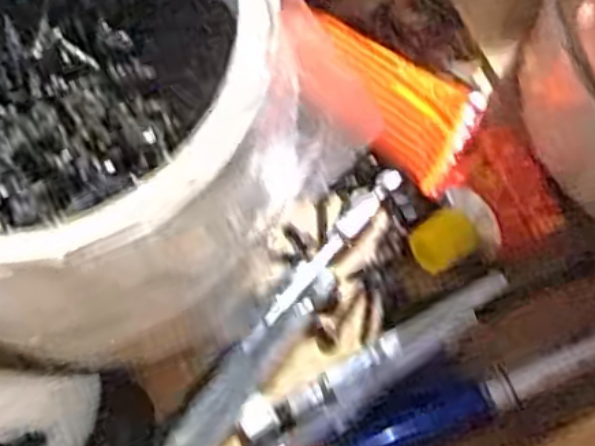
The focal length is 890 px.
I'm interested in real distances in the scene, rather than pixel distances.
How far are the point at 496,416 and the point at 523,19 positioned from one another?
0.372ft

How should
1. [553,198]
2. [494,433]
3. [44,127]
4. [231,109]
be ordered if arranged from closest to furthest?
[231,109], [44,127], [494,433], [553,198]

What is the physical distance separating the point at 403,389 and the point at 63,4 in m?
0.122

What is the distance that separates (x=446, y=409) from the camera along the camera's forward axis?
0.219 m

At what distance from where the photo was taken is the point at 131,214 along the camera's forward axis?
145 mm

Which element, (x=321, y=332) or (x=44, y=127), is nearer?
(x=44, y=127)

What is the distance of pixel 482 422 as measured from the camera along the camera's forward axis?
21.3 cm

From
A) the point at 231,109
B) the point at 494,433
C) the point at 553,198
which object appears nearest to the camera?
the point at 231,109

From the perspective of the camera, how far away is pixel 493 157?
0.783 ft

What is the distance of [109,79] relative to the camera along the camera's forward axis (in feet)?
0.621

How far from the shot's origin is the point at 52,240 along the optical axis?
0.145m

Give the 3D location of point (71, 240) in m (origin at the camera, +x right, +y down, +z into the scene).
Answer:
(-0.036, 0.003, 0.145)

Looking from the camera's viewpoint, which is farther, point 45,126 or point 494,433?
point 494,433

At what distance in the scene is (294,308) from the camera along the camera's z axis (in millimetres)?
226

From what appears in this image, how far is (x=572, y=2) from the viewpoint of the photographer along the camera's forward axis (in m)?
0.194

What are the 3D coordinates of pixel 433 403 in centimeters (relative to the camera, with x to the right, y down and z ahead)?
(3.4, 4.5, 22.1)

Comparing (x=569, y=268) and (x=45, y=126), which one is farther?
(x=569, y=268)

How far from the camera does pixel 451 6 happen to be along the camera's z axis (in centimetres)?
25.6

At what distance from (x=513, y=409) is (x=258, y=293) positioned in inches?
2.81

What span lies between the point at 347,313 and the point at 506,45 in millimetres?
89

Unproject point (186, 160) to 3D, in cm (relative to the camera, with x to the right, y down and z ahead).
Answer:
(-1.8, -1.0, 14.7)

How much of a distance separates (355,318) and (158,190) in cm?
10.0

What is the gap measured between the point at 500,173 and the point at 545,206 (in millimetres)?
15
